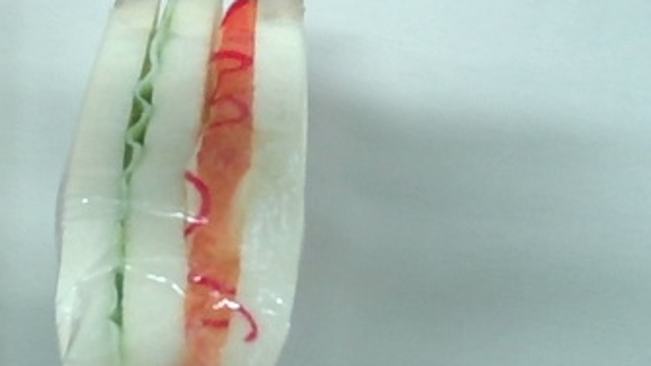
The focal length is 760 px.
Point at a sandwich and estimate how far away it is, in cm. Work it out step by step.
Pixel: (178, 298)
Endpoints: (55, 309), (288, 319)
Size in pixels = √((288 − 55)² + (319 − 309)²) = 233 px
Real size ≈ 4.2 cm
Depth = focal length × real size ÷ size in pixels = 760 × 4.2 ÷ 233 = 13.7 cm
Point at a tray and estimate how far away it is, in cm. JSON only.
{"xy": [570, 67], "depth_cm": 25.4}
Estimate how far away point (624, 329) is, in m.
0.283
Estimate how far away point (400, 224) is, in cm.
27.3
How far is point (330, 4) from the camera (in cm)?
25.1
